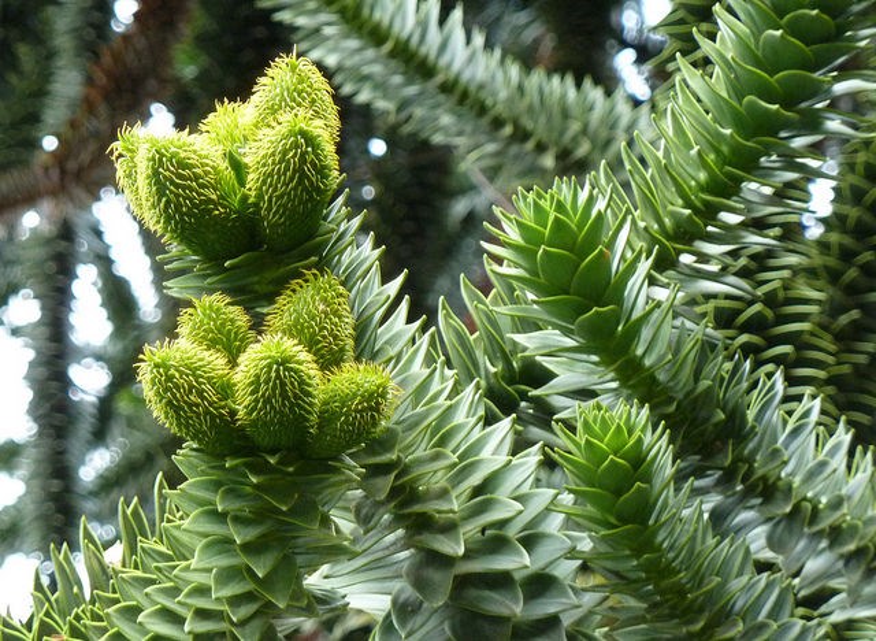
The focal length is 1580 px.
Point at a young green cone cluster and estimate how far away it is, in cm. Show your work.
Location: (270, 377)
Edge pixels: (138, 374), (390, 380)
Size in pixels = √((390 - 138)² + (380 - 374)²) = 252 px
Physical size ≈ 13.7 cm
Distance = focal length · physical size / size in pixels = 1580 · 13.7 / 252 = 85.9 cm
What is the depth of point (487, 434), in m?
0.93
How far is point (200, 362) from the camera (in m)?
0.86
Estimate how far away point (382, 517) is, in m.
0.92
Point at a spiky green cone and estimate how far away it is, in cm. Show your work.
Location: (290, 180)
Edge pixels: (282, 249), (299, 114)
Size in pixels = √((299 - 282)² + (249 - 114)²) = 136 px
Physical size ≈ 7.7 cm
Distance = focal length · physical size / size in pixels = 1580 · 7.7 / 136 = 89.5 cm
